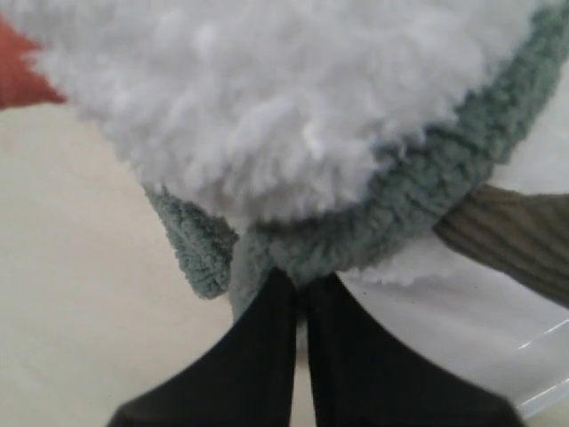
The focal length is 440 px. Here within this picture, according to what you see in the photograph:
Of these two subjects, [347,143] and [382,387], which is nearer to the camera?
[382,387]

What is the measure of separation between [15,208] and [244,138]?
26.0 centimetres

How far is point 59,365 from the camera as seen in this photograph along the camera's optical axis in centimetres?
24.5

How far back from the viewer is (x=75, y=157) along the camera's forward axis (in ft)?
0.905

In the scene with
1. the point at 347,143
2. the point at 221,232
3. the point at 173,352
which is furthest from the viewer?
the point at 173,352

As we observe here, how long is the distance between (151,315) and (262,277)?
0.461 ft

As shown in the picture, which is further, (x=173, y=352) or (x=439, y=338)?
(x=173, y=352)

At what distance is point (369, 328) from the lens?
8.2cm

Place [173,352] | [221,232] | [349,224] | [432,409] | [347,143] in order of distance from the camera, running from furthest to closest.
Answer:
[173,352] → [221,232] → [349,224] → [347,143] → [432,409]

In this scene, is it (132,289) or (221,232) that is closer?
(221,232)

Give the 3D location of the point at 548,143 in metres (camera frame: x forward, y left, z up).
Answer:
(0.196, -0.117, 0.023)

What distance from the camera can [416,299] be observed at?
19.7 centimetres

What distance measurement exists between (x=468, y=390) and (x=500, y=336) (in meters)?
0.145

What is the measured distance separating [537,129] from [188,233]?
16.0 centimetres

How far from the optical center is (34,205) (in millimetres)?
277

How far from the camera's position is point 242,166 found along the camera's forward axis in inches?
3.31

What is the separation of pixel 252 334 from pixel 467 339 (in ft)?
0.460

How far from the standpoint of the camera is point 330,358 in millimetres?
73

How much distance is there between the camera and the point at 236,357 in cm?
7.3

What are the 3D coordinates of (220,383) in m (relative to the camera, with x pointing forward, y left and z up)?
(0.063, 0.009, -0.027)

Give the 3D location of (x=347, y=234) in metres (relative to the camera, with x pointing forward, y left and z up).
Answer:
(0.108, -0.016, -0.009)

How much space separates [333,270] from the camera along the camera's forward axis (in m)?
0.112
